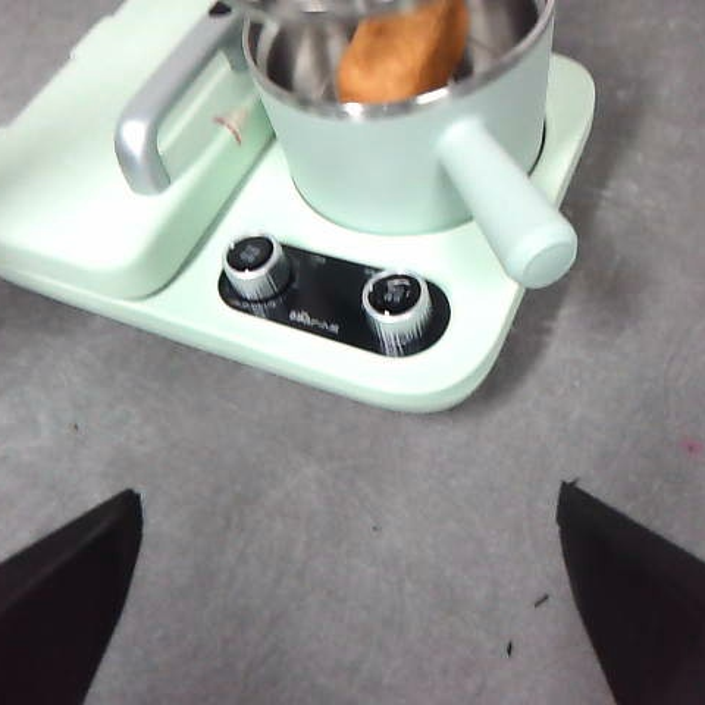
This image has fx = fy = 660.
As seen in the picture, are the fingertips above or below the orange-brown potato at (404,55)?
Below

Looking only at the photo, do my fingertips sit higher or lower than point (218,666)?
Higher

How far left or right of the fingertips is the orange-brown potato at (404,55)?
2.8 cm right

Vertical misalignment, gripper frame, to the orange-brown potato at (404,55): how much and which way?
8.9 cm up

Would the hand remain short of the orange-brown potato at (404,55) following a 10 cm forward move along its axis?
Yes

